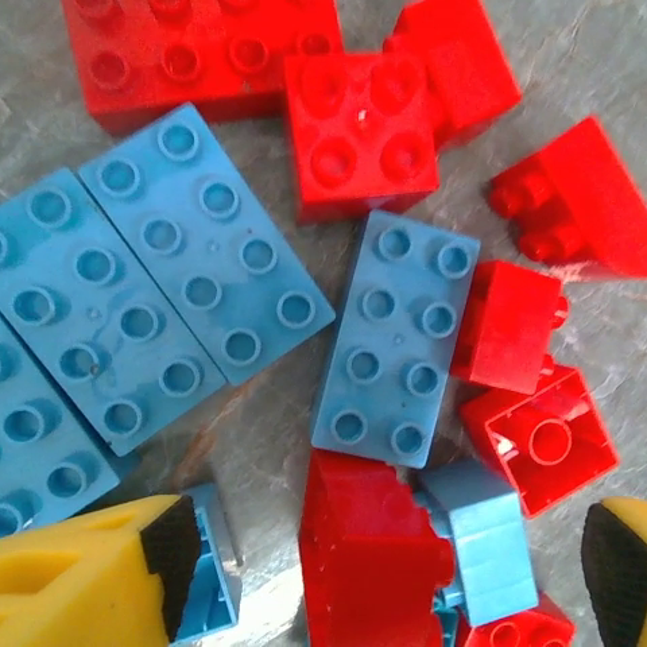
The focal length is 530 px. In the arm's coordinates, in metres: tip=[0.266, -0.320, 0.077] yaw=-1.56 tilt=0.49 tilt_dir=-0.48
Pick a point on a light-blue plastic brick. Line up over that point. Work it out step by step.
Light-blue plastic brick: pixel (386, 374)
Going straight down, the gripper lands at: (378, 501)
Offset right in the picture ≈ 0.010 m
Offset up in the picture ≈ 0.021 m
Picture right, in the arm's axes = (cos(yaw), sin(yaw)) = (cos(-1.56), sin(-1.56)) = (0.011, -1.000)
Picture up, in the arm's axes = (-sin(yaw), cos(yaw)) = (1.000, 0.011)
Move = offset right · picture right + offset up · picture up = 0.010 · (0.011, -1.000) + 0.021 · (1.000, 0.011) = (0.021, -0.010) m
Target = tip + move = (0.266, -0.320) + (0.021, -0.010) = (0.287, -0.330) m
Distance to move = √(0.021² + (-0.010)²) = 0.023 m
Lined up already (within 0.02 m)? 0.023 ≥ 0.02, so no
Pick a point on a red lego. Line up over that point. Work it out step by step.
Red lego: pixel (581, 214)
Going straight down, the gripper lands at: (378, 501)
Offset right in the picture ≈ 0.060 m
Offset up in the picture ≈ 0.061 m
Picture right, in the arm's axes = (cos(yaw), sin(yaw)) = (cos(-1.56), sin(-1.56)) = (0.011, -1.000)
Picture up, in the arm's axes = (-sin(yaw), cos(yaw)) = (1.000, 0.011)
Move = offset right · picture right + offset up · picture up = 0.060 · (0.011, -1.000) + 0.061 · (1.000, 0.011) = (0.062, -0.059) m
Target = tip + move = (0.266, -0.320) + (0.062, -0.059) = (0.328, -0.379) m
Distance to move = √(0.062² + (-0.059)²) = 0.086 m
Lined up already (within 0.02 m)? 0.086 ≥ 0.02, so no
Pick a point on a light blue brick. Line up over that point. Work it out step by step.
Light blue brick: pixel (45, 255)
Going straight down, the gripper lands at: (378, 501)
Offset right in the picture ≈ -0.070 m
Offset up in the picture ≈ 0.052 m
Picture right, in the arm's axes = (cos(yaw), sin(yaw)) = (cos(-1.56), sin(-1.56)) = (0.011, -1.000)
Picture up, in the arm's axes = (-sin(yaw), cos(yaw)) = (1.000, 0.011)
Move = offset right · picture right + offset up · picture up = -0.070 · (0.011, -1.000) + 0.052 · (1.000, 0.011) = (0.051, 0.071) m
Target = tip + move = (0.266, -0.320) + (0.051, 0.071) = (0.317, -0.249) m
Distance to move = √(0.051² + 0.071²) = 0.087 m
Lined up already (within 0.02 m)? 0.087 ≥ 0.02, so no
